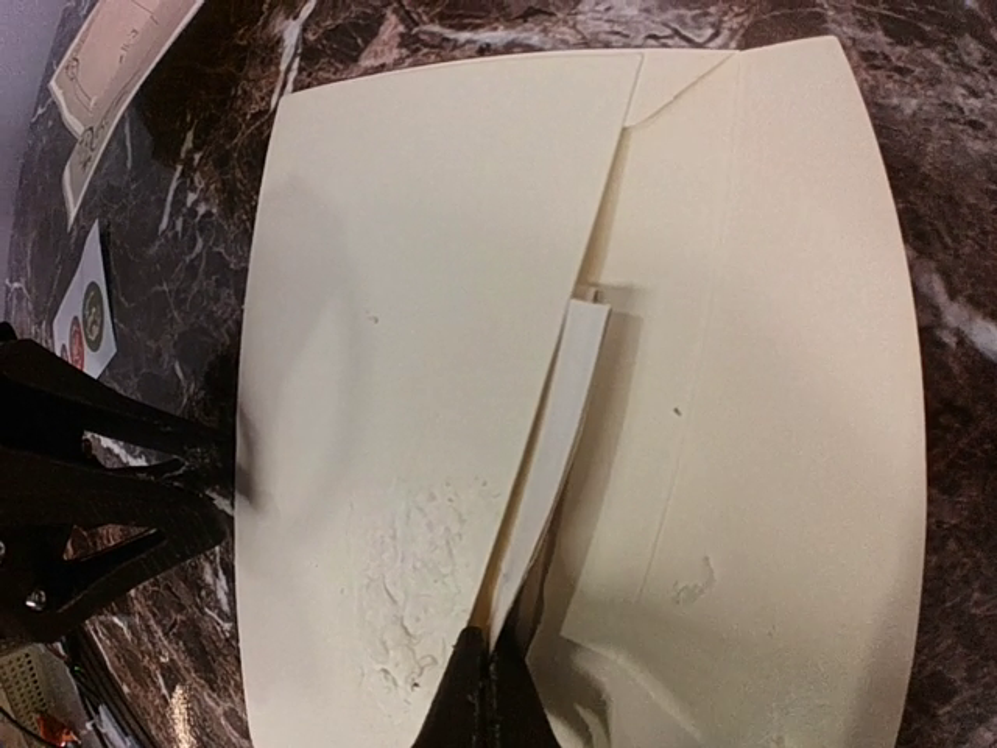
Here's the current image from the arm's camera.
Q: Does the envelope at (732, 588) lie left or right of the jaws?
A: right
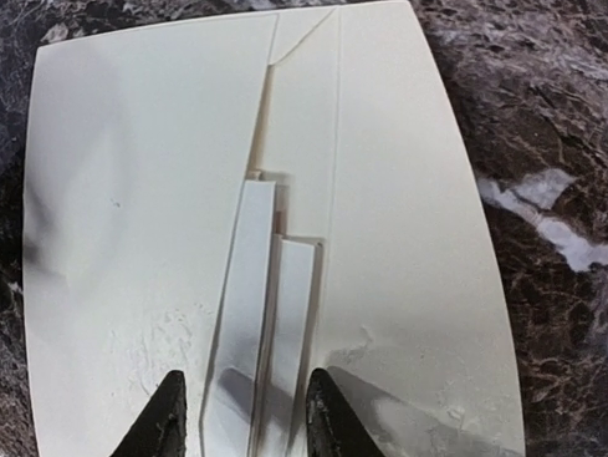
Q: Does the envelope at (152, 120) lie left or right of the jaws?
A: left
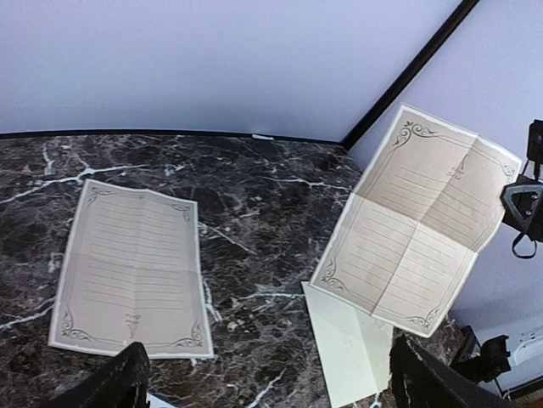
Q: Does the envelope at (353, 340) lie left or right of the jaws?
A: right
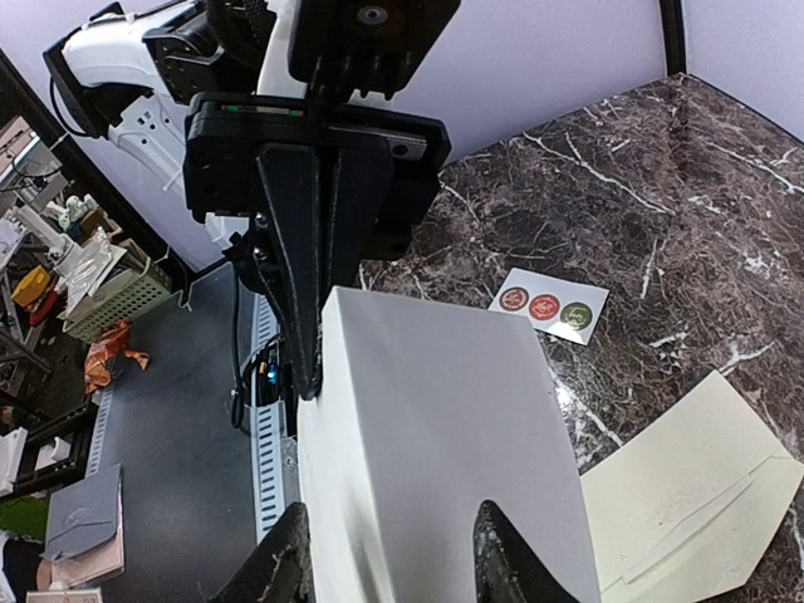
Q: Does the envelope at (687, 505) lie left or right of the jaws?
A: right
